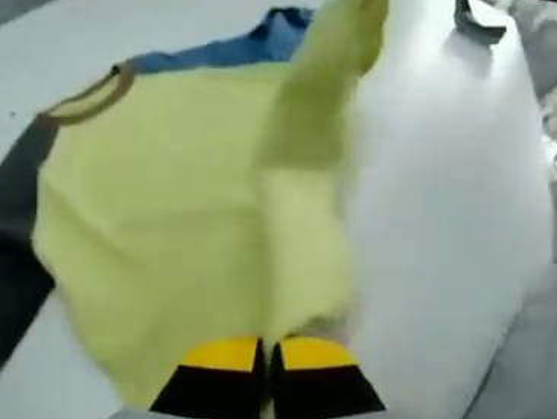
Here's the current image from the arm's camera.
**Question:** Could you estimate how far the point at <157, 258> is from the camera?
1. 0.42 m
2. 0.20 m
3. 0.86 m
**Answer:** 2

**Question:** Which is farther out, the point at <390, 37> or the point at <114, 342>?
1. the point at <114, 342>
2. the point at <390, 37>
**Answer:** 2

**Question:** Give the depth of the point at <460, 90> relative to the camera.
1. 0.21 m
2. 0.42 m
**Answer:** 2

**Question:** So how far away from us is the point at <236, 311> in this picture?
1. 0.19 m
2. 0.12 m
**Answer:** 1

**Question:** For this image, determine the depth of the point at <22, 299>.
1. 0.17 m
2. 0.08 m
**Answer:** 1

**Question:** Where along the depth axis is the point at <432, 124>, counting from the camera?
1. 0.71 m
2. 0.35 m
**Answer:** 2

**Question:** Length of the straight line joining the point at <236, 311> and the point at <460, 90>?
1. 0.72 m
2. 0.18 m
3. 0.46 m
4. 0.29 m
**Answer:** 3

